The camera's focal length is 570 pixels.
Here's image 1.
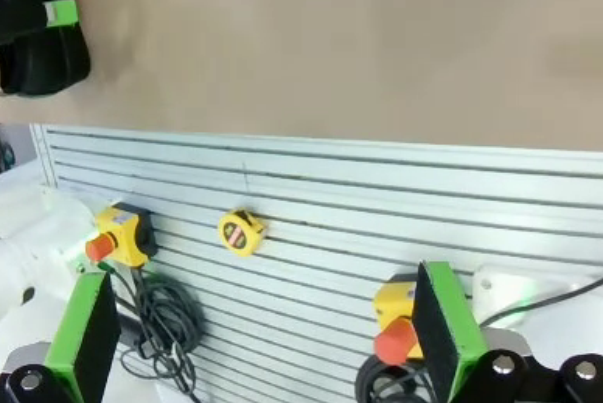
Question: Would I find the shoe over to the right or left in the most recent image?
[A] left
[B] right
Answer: A

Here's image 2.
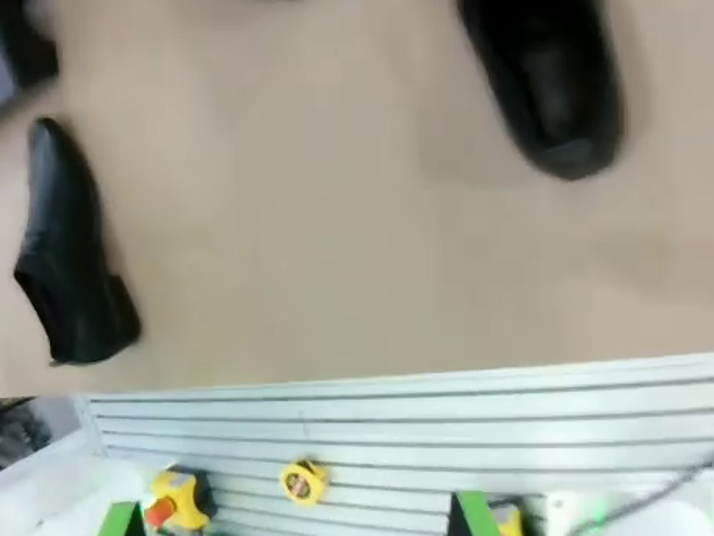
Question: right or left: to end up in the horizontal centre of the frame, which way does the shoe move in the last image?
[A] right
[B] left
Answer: A

